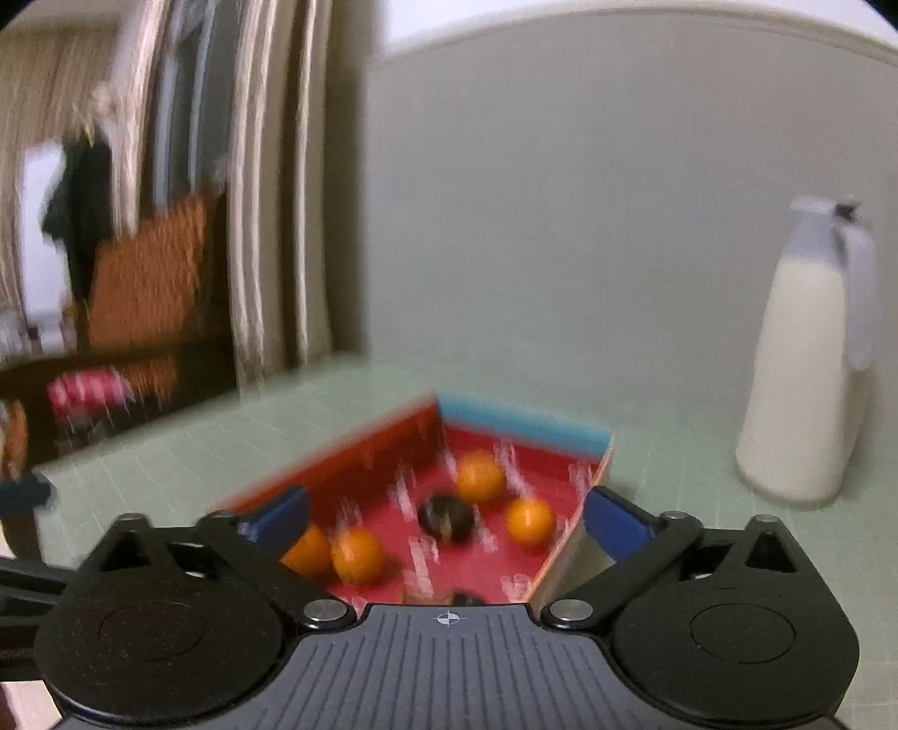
Is the dark fruit @ (447, 520) slimmer than 2 cm?
Options: Yes | No
Answer: No
For the dark fruit @ (447, 520) to reach the location of the box @ (337, 461), what distances along the camera's left/right, up/down and forward/back are needed?
Options: 7.7 cm right / 3.4 cm down / 2.2 cm forward | 7.7 cm right / 3.4 cm up / 2.2 cm forward | 7.7 cm left / 3.4 cm down / 2.2 cm forward | 7.7 cm left / 3.4 cm up / 2.2 cm forward
Answer: 7.7 cm left / 3.4 cm up / 2.2 cm forward
